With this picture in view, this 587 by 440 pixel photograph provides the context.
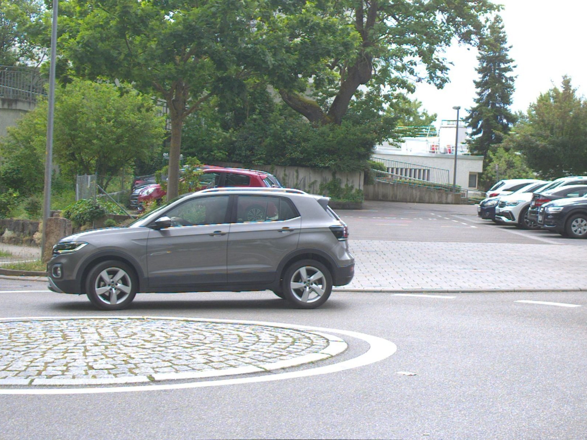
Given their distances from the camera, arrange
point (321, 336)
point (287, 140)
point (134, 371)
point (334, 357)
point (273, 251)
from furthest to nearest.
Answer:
point (287, 140)
point (273, 251)
point (321, 336)
point (334, 357)
point (134, 371)

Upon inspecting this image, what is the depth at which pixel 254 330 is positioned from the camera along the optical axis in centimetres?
1349

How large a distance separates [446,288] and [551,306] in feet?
8.89

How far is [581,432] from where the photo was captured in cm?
807

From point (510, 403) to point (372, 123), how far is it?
145 feet

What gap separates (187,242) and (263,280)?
1.10 m

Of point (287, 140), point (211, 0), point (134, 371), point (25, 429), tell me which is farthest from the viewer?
point (287, 140)

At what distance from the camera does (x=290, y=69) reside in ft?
90.7

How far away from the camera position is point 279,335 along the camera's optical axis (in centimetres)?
1272

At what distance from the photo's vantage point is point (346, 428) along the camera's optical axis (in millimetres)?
8075

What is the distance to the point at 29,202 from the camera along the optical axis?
42672 mm

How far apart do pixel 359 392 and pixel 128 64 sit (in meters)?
18.6

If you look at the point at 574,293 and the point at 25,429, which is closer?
the point at 25,429

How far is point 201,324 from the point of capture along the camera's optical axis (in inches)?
554

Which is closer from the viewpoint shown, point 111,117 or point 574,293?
point 574,293

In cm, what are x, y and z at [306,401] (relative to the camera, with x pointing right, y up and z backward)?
(9, -130, -909)

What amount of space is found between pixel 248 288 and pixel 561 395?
7.25 m

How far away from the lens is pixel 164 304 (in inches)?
676

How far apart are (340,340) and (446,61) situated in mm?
45568

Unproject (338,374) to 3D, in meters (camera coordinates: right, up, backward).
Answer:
(0.38, -1.28, -10.53)

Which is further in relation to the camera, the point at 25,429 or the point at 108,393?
the point at 108,393

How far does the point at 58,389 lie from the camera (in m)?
9.64

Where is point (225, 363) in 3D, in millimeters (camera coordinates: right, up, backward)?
(-588, -1227, -10801)
